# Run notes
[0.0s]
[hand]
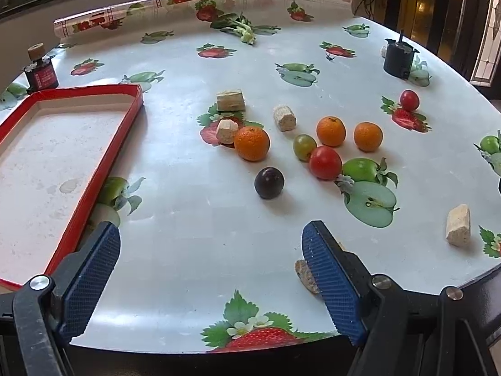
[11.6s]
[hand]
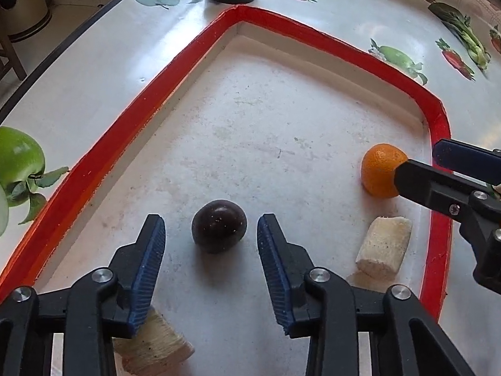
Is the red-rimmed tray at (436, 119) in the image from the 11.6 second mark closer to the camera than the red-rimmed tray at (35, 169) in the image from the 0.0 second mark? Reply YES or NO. YES
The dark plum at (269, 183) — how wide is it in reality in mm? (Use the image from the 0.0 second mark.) 28 millimeters
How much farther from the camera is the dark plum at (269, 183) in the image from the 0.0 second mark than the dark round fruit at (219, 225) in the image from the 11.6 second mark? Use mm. 115 millimeters
